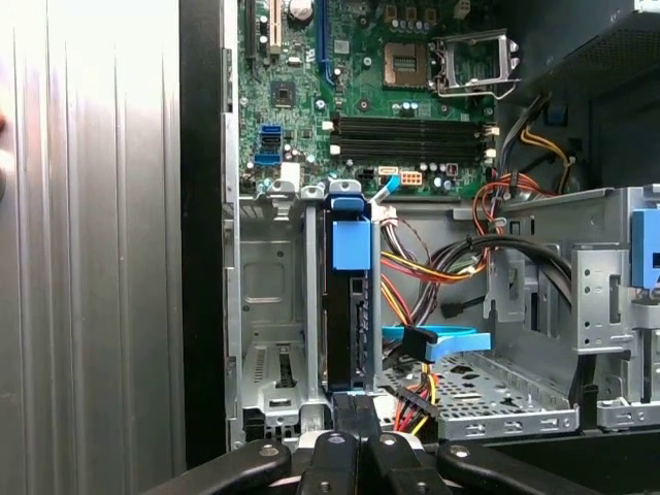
Tell me the distance from the viewpoint to the disk at pixel [350, 298]. [cm]
22.5
Tell me the distance from the viewpoint to the metal drive cage at pixel [270, 309]. [cm]
36.8
Tell me the distance from the viewpoint to the spot at [32, 28]. [cm]
34.2
Tell me the distance from the viewpoint to the spot at [309, 76]. [cm]
35.4
Tell me the distance from the viewpoint to the spot at [296, 37]. [cm]
35.3
Tell me the distance from the viewpoint to the spot at [608, 356]. [cm]
25.2
Let me check the distance from the metal drive cage at pixel [270, 309] to the disk at pixel [350, 298]. [cm]
16.0
Need depth of the spot at [340, 84] from the camera. [cm]
35.8
